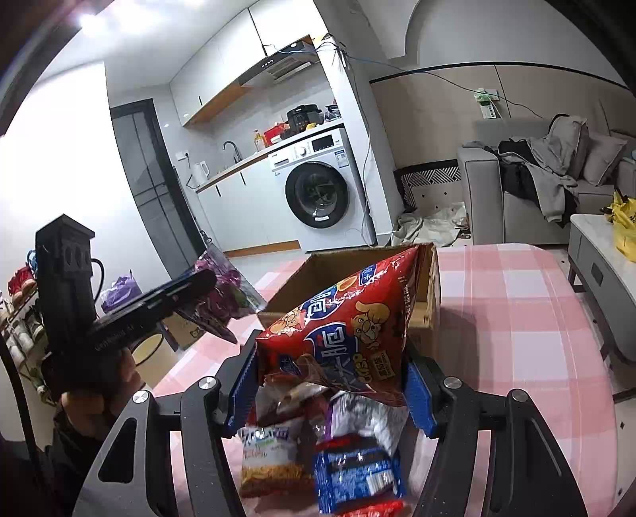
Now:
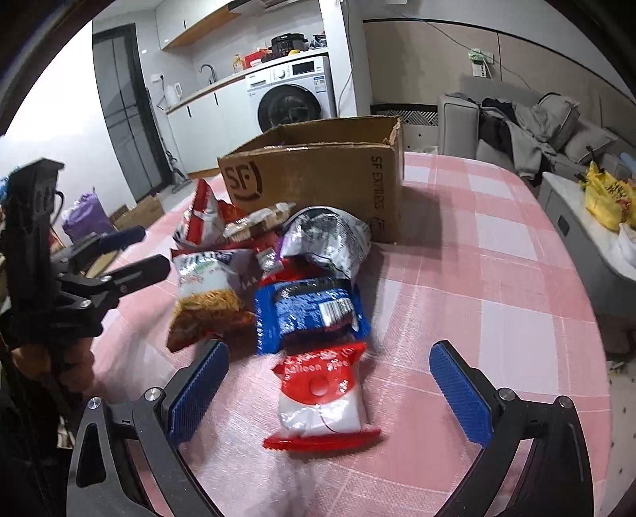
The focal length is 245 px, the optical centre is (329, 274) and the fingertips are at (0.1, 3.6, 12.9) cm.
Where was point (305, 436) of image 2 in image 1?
out of view
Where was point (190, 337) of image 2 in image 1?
[258, 493]
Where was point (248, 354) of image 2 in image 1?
[308, 505]
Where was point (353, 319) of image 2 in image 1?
[393, 486]
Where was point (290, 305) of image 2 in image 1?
[343, 479]
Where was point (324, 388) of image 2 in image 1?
out of view
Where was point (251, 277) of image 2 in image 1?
[305, 436]
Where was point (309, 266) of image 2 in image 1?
[356, 437]
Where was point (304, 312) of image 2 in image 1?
[354, 485]
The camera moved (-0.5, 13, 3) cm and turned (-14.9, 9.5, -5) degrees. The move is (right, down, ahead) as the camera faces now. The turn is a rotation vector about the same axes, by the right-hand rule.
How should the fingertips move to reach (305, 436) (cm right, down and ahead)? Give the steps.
Same point in image 1: out of view, so can't triangulate
Depth ~ 13.6 cm
Right of the camera ~ -1.6 cm
Down from the camera ~ 10.8 cm
From the fingertips = (right, down, depth) - fingertips = (-1.6, 10.8, 13.6) - (0.1, 3.6, 12.9) = (-1.7, 7.2, 0.7) cm
Between the fingers? no
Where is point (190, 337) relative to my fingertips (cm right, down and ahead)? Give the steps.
Same point in image 1: (258, 493)
Lens distortion: too large to triangulate
Depth ~ 19.8 cm
Right of the camera ~ -13.2 cm
Down from the camera ~ 5.9 cm
From the fingertips = (right, down, depth) - fingertips = (-13.2, 5.9, 19.8) - (0.1, 3.6, 12.9) = (-13.3, 2.3, 6.9) cm
Between the fingers? no
